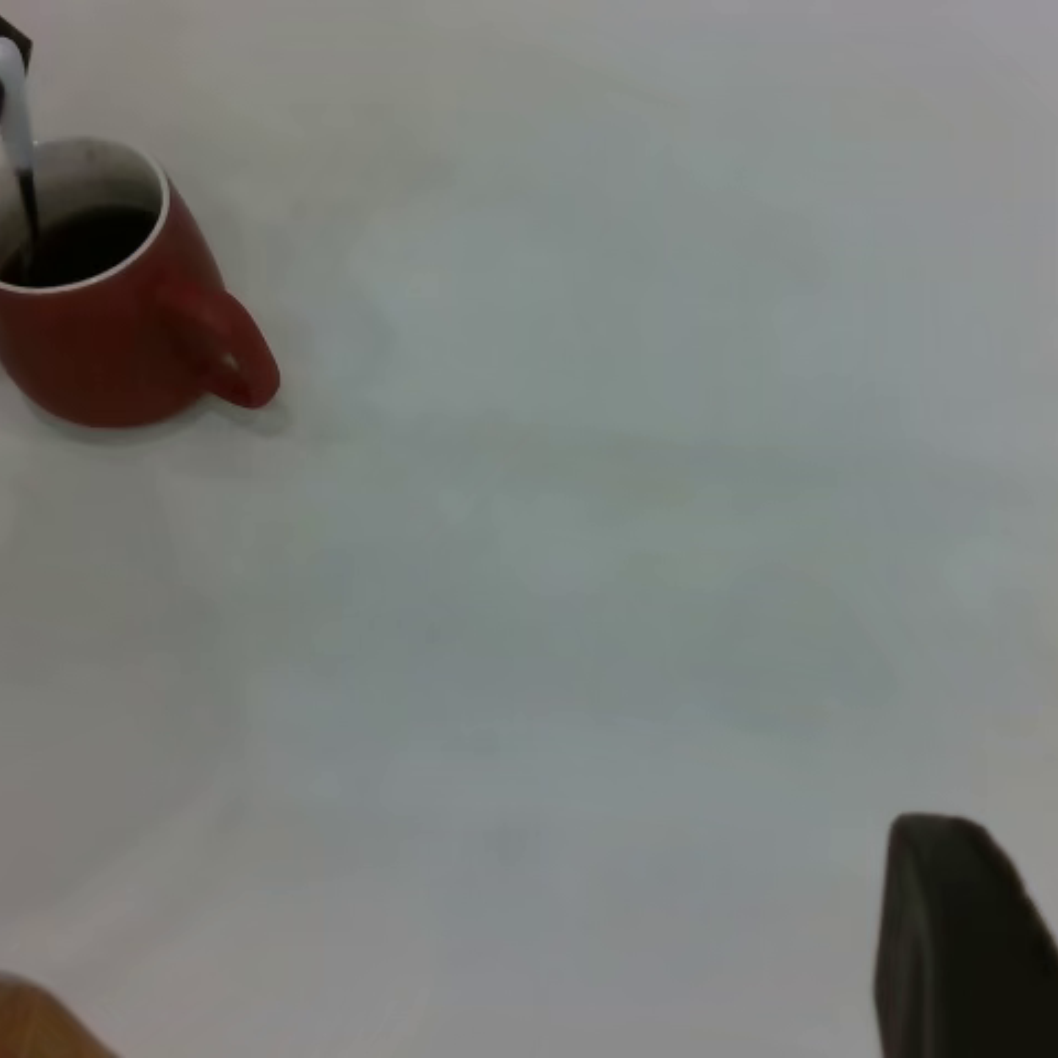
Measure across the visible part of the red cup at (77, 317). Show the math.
Actual size ≈ 9.5 cm
Edges: (1, 363), (204, 242)
Apparent size = √((204 - 1)² + (363 - 242)²) = 236 px
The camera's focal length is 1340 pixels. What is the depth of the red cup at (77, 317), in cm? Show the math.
Depth = focal length × actual size / apparent size = 1340 × 9.5 / 236 = 53.9 cm
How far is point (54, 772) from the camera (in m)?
0.507
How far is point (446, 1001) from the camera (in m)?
0.468
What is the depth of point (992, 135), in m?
0.669
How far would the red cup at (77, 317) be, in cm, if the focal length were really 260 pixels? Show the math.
Depth = focal length × actual size / apparent size = 260 × 9.5 / 236 = 10.5 cm
